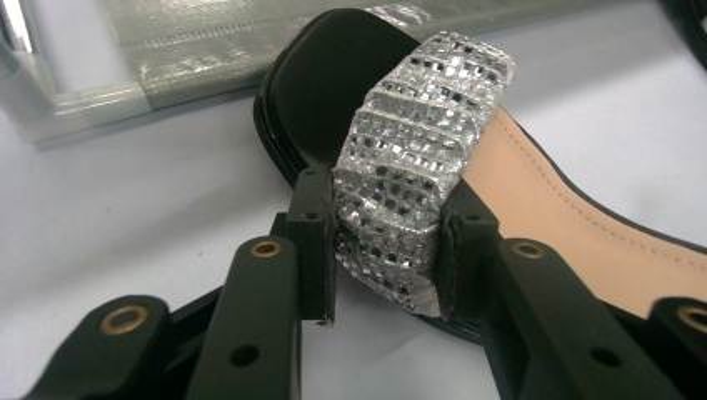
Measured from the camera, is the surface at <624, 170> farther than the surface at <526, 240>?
yes
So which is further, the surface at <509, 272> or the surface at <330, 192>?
surface at <330, 192>
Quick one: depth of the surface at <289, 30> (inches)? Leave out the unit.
6.1
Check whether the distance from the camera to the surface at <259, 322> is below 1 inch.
no
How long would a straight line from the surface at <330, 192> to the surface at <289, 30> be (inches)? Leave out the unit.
3.8
